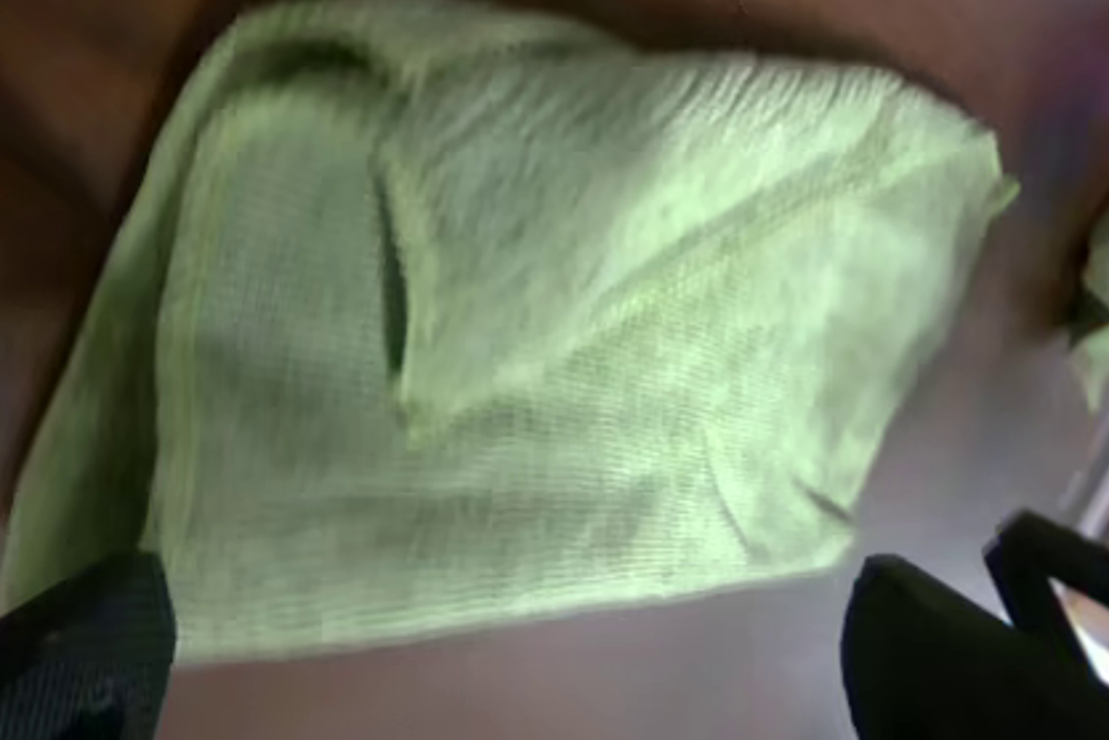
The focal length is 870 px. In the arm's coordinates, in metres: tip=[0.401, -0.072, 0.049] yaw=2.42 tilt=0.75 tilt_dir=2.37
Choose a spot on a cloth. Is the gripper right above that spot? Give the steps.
Cloth: at (530, 288)
Where the gripper would land: (263, 402)
Error right in the image ≈ 0.035 m
Error up in the image ≈ 0.015 m
Image right, in the arm's axes = (cos(yaw), sin(yaw)) = (cos(2.42), sin(2.42)) = (-0.751, 0.661)
Image up, in the arm's axes = (-sin(yaw), cos(yaw)) = (-0.661, -0.751)
Move = error right · image right + error up · image up = 0.035 · (-0.751, 0.661) + 0.015 · (-0.661, -0.751) = (-0.036, 0.012) m
Target = tip + move = (0.401, -0.072) + (-0.036, 0.012) = (0.365, -0.060) m
Distance to move = √((-0.036)² + 0.012²) = 0.038 m
Lined up (within 0.02 m)? 0.038 ≥ 0.02, so no
